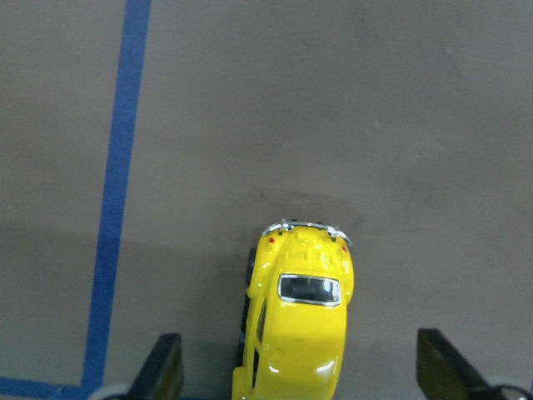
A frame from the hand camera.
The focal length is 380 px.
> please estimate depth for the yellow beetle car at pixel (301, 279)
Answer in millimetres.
about 156 mm
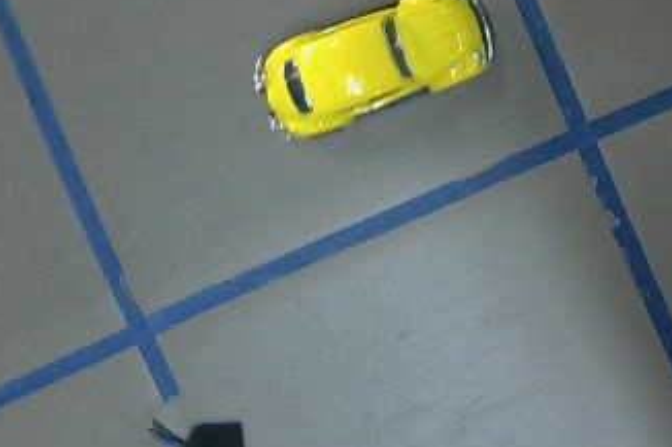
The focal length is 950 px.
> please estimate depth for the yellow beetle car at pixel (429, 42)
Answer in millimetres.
about 394 mm
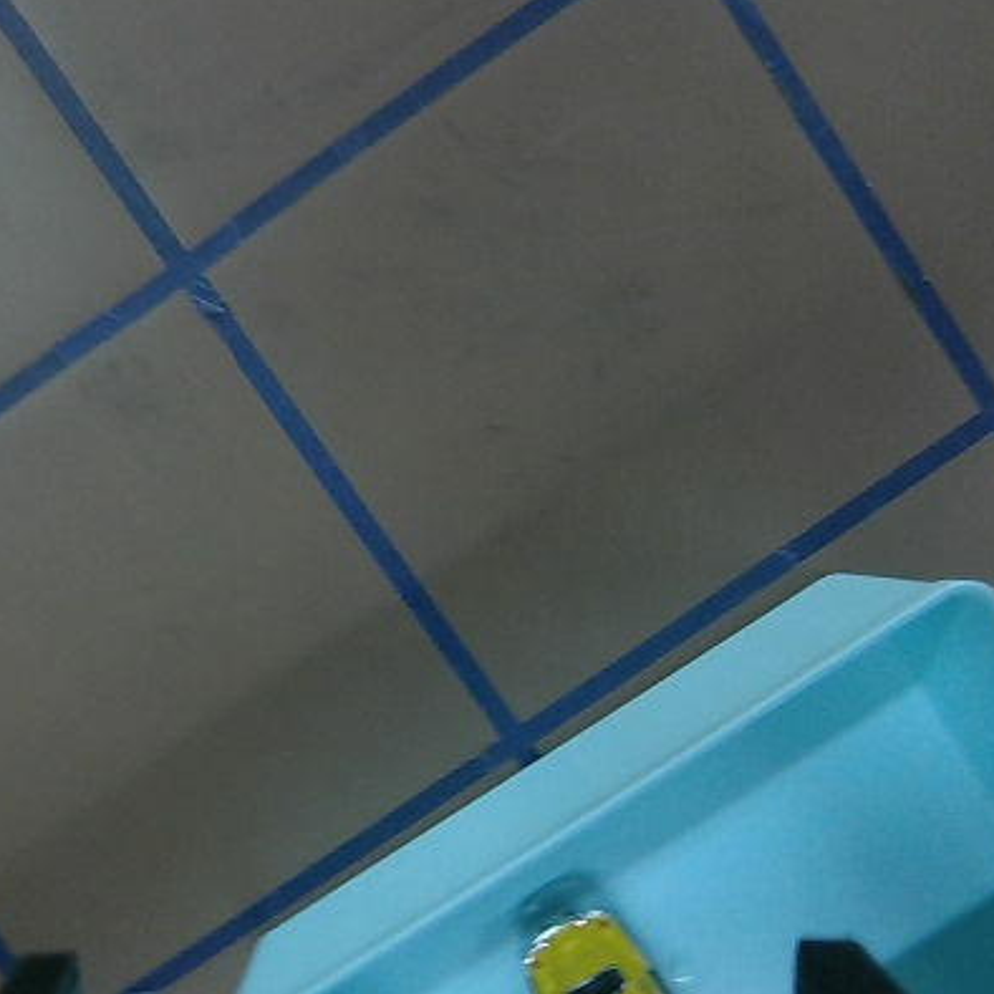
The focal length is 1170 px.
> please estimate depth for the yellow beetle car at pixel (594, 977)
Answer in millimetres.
about 472 mm
